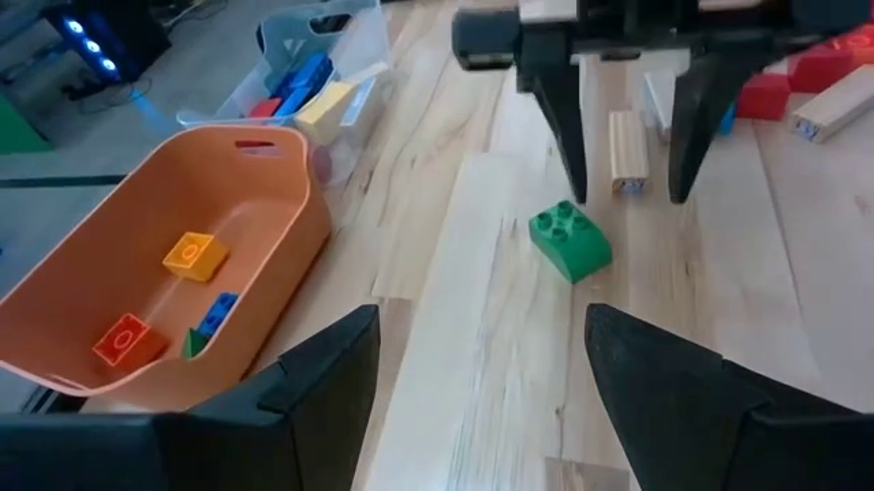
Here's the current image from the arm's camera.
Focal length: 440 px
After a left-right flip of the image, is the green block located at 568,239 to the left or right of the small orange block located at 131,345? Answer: Left.
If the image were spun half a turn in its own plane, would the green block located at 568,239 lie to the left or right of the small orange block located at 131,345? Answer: Left.
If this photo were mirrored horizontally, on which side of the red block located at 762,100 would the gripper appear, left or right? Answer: Right.
